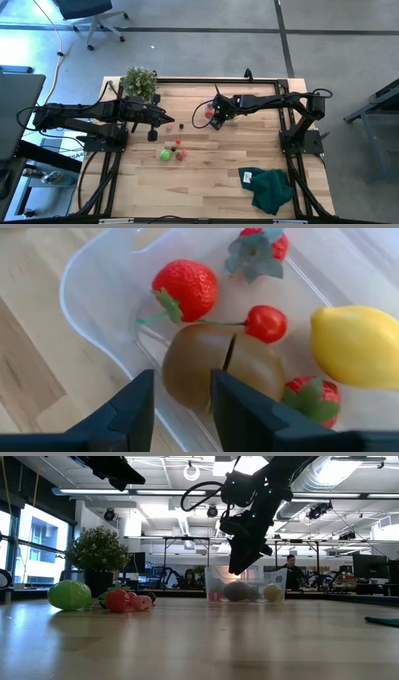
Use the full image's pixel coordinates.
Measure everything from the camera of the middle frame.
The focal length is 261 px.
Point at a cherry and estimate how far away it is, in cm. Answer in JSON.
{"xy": [267, 322], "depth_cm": 15.3}
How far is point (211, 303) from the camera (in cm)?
15.3
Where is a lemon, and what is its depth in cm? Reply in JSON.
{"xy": [359, 347], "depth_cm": 13.5}
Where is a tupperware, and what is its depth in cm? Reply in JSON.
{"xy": [88, 311], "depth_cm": 18.9}
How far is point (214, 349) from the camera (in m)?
0.133
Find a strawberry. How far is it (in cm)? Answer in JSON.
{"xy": [186, 289], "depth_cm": 14.7}
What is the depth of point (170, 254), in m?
0.190
